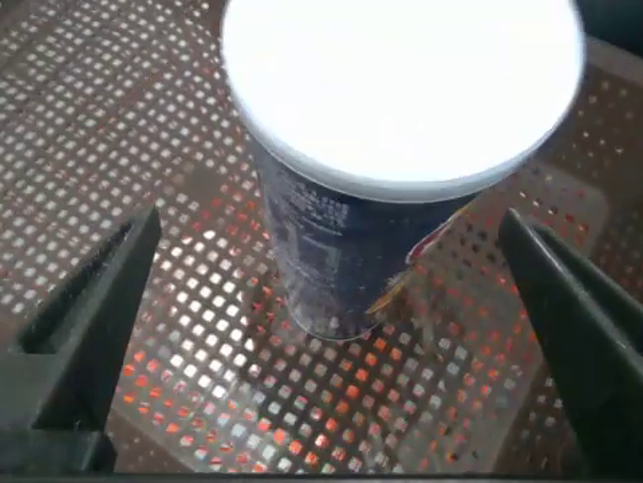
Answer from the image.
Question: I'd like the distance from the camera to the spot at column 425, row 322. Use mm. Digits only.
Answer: 272

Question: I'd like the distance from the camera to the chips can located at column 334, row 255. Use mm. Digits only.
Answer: 135

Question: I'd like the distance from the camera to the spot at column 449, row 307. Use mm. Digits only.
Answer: 275

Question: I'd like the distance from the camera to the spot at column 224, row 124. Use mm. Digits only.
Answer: 306

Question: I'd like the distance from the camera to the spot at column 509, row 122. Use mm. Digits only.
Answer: 98

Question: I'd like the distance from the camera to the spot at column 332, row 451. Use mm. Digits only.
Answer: 251

